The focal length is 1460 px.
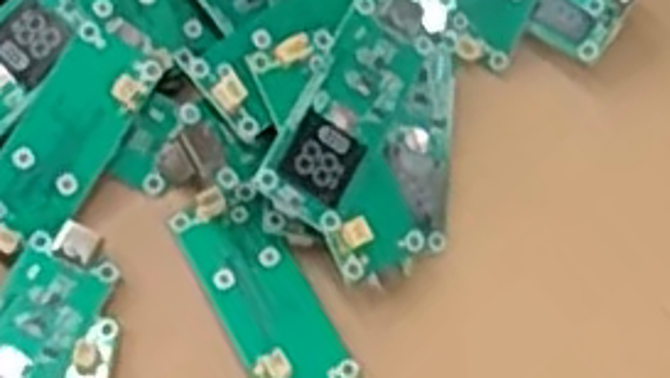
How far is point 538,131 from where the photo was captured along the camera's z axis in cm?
31.0

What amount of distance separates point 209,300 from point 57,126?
0.152 ft

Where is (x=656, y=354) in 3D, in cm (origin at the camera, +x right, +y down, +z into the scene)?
(6.3, 3.3, 29.0)

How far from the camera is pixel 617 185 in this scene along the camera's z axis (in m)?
0.307

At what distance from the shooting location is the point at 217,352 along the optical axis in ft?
0.935

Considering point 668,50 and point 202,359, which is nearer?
point 202,359

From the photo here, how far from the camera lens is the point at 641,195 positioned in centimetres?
30.6

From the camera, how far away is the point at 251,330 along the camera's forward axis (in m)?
0.286

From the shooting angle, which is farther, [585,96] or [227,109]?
[585,96]

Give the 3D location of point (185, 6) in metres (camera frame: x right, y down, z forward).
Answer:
(-0.032, -0.039, 0.311)

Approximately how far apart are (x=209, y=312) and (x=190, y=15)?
6.5 centimetres

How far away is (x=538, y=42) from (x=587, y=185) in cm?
3.3

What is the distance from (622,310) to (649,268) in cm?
1.1

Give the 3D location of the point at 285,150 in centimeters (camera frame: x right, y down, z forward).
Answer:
(-0.9, -0.7, 28.1)

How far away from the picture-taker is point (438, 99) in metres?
0.301

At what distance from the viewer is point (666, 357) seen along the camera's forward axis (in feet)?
0.951

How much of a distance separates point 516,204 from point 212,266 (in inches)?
2.50

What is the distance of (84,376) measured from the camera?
28.1 centimetres

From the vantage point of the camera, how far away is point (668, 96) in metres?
0.315

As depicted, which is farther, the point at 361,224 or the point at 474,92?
the point at 474,92

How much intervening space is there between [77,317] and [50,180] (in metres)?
0.029
